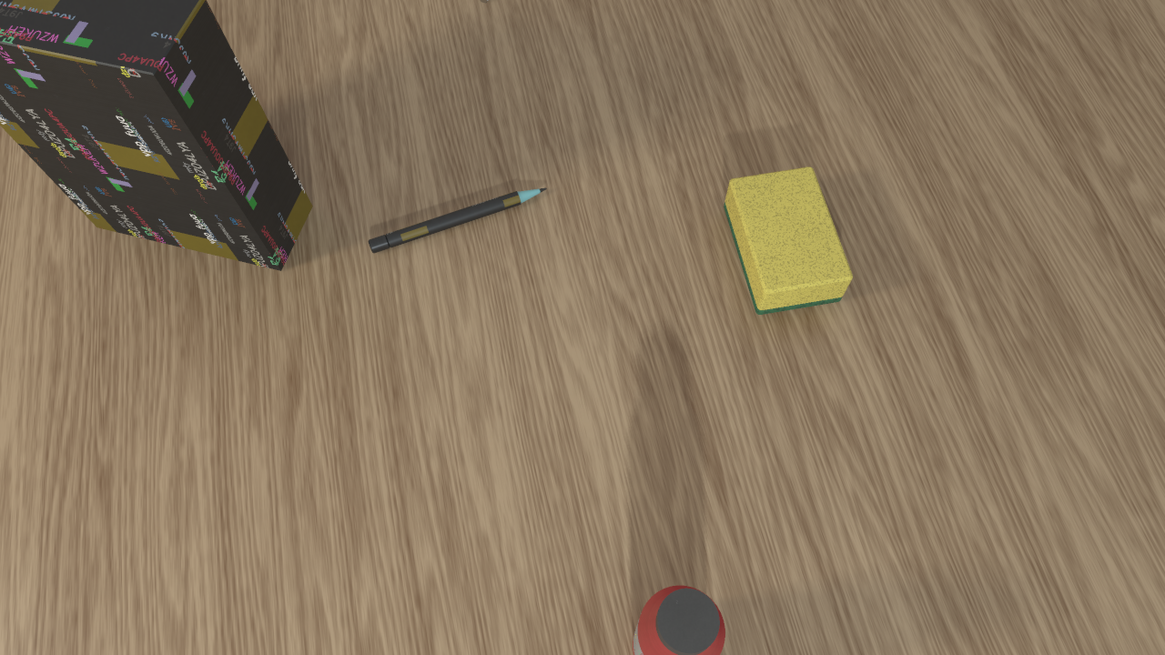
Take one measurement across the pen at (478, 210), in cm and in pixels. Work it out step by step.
Physical size ≈ 14.0 cm
Edge pixels: (370, 247), (546, 188)
Size in pixels = √((546 − 370)² + (247 − 188)²) = 186 px
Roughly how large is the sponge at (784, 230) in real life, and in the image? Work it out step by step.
Physical size ≈ 10.3 cm
Edge pixels: (767, 172), (807, 306)
Size in pixels = √((807 − 767)² + (306 − 172)²) = 140 px
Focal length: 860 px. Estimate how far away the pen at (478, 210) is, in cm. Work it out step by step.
Distance = focal length × physical size / size in pixels = 860 × 14.0 / 186 = 64.7 cm
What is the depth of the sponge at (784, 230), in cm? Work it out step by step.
Distance = focal length × physical size / size in pixels = 860 × 10.3 / 140 = 63.3 cm
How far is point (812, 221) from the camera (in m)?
0.609
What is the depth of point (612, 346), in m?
0.606
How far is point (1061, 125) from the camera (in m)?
0.687
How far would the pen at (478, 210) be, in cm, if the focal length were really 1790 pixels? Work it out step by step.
Distance = focal length × physical size / size in pixels = 1790 × 14.0 / 186 = 134.7 cm
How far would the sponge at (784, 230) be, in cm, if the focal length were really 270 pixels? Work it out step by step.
Distance = focal length × physical size / size in pixels = 270 × 10.3 / 140 = 19.9 cm
